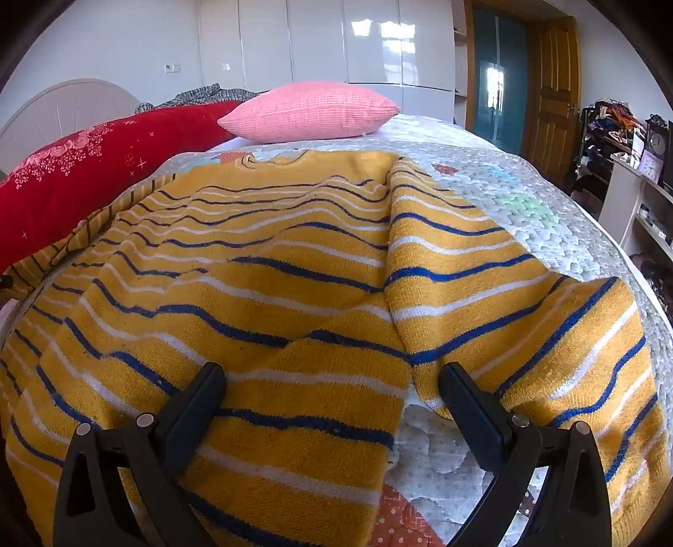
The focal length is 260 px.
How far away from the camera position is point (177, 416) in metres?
0.07

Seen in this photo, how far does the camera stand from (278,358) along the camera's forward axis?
10.7 centimetres

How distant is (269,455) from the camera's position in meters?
0.07

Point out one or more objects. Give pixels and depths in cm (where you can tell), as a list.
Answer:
- wooden door [551,92]
- quilted bed cover [542,227]: 20.1 cm
- pink cushion [311,112]: 47.4 cm
- small yellow sweater [269,294]: 13.2 cm

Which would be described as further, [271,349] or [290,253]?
[290,253]

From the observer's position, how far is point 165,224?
0.22 meters

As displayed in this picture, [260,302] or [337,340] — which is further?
[260,302]

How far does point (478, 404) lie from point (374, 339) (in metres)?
0.05

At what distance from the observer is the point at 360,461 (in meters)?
0.07

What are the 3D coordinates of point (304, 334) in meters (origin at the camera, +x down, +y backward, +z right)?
(0.021, -0.116, -0.013)

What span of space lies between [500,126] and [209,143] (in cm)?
322.4

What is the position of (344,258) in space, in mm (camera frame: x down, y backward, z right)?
(-18, -150, 7)

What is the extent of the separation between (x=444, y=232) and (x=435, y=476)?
151 mm

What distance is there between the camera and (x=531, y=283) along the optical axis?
0.13 metres

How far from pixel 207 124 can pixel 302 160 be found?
59.2cm

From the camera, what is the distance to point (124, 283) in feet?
0.50

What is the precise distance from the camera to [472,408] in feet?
0.24

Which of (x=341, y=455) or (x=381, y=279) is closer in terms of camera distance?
(x=341, y=455)
